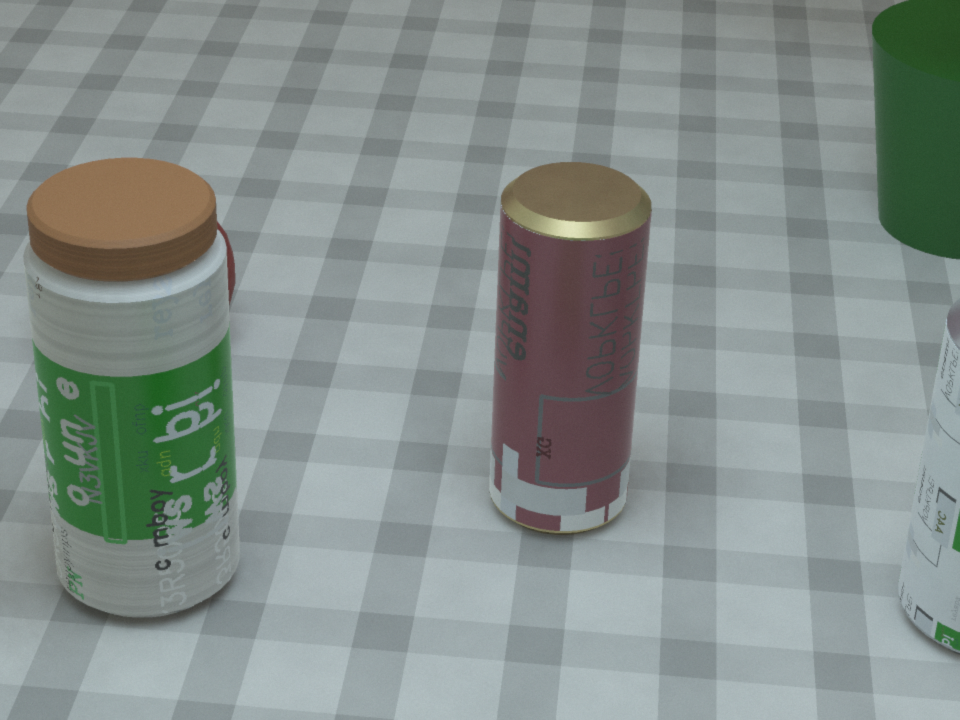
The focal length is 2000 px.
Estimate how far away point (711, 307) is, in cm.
89.7
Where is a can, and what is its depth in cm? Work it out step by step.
Pixel: (567, 345)
Opposite edges: (562, 534), (577, 162)
Size in pixels = sqrt((577 - 562)**2 + (534 - 162)**2) = 372 px
Physical size ~ 14.0 cm
Depth = focal length * physical size / size in pixels = 2000 * 14.0 / 372 = 75.3 cm
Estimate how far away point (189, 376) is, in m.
0.655
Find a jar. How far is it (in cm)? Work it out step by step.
Pixel: (134, 383)
Opposite edges: (114, 158), (162, 615)
Size in pixels = sqrt((162 - 114)**2 + (615 - 158)**2) = 460 px
Physical size ~ 16.0 cm
Depth = focal length * physical size / size in pixels = 2000 * 16.0 / 460 = 69.6 cm
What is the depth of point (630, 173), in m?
1.006
